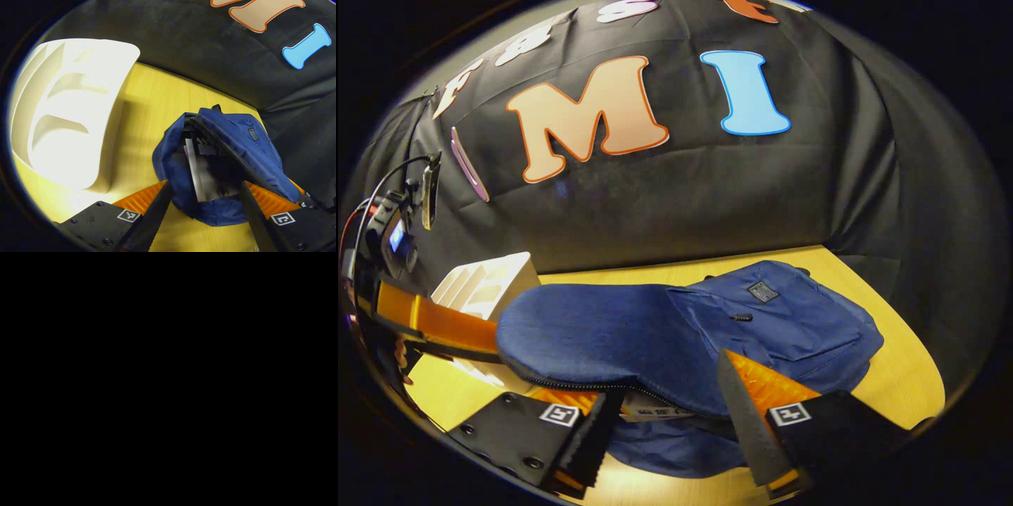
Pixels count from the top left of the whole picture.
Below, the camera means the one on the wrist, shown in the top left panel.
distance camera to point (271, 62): 33.1 cm
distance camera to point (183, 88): 50.8 cm
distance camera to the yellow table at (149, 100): 41.8 cm
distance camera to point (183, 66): 44.4 cm
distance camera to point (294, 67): 30.8 cm
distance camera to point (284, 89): 42.4 cm
